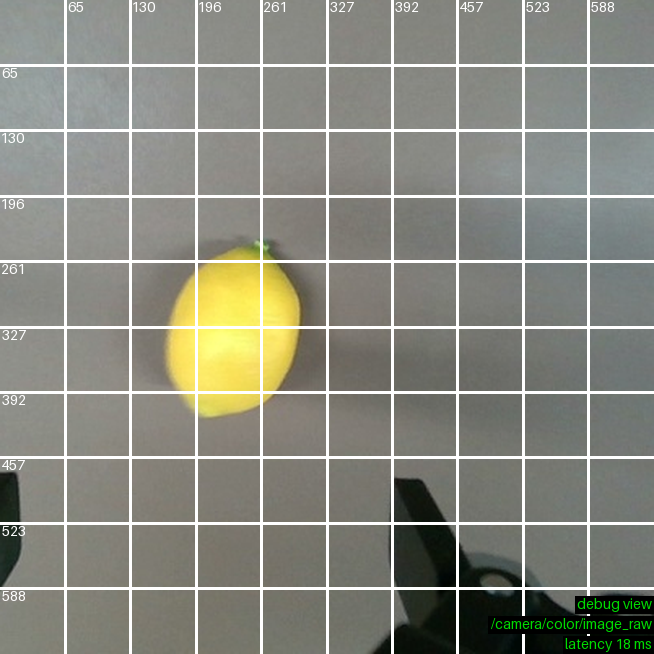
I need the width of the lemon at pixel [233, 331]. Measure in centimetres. 7.7 cm
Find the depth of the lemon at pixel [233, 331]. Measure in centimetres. 30.2 cm
